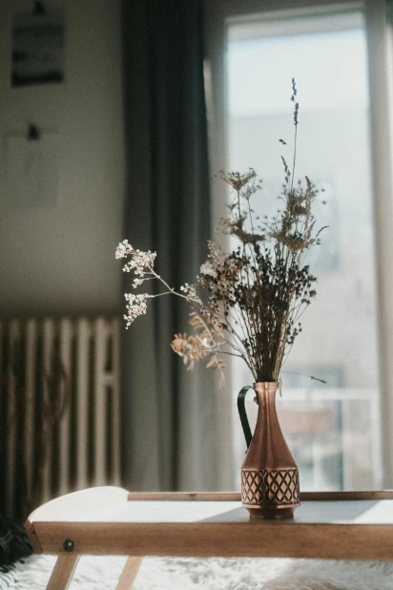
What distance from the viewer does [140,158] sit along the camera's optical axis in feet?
8.23

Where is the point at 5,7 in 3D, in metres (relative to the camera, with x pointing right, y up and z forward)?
(-0.75, 1.12, 2.80)

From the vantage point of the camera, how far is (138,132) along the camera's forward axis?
2.53 meters

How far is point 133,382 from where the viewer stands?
2368mm

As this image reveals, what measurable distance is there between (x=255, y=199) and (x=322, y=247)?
1.01ft

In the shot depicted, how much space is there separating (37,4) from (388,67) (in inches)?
52.4

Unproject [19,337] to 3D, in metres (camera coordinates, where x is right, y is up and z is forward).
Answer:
(-0.62, -0.15, 2.48)

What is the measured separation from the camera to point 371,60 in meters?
2.61

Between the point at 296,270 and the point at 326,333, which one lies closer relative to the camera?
the point at 296,270

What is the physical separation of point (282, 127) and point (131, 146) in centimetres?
58

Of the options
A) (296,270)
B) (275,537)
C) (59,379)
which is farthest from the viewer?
(59,379)

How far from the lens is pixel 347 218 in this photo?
2607 millimetres

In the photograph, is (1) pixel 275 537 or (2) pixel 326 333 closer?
(1) pixel 275 537

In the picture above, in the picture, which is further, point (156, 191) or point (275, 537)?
point (156, 191)

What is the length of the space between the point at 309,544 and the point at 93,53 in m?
2.18

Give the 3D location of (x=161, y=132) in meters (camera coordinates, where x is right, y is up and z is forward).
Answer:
(-0.12, 0.56, 2.49)

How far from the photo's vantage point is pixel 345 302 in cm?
258

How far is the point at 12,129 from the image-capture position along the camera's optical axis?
2.73 metres

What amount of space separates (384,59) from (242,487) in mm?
1944

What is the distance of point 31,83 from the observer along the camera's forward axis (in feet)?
9.00

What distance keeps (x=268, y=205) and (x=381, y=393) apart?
0.79 meters

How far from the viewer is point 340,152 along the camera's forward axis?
2.64 m

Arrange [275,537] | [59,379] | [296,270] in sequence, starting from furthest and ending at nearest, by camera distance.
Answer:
[59,379] > [296,270] > [275,537]
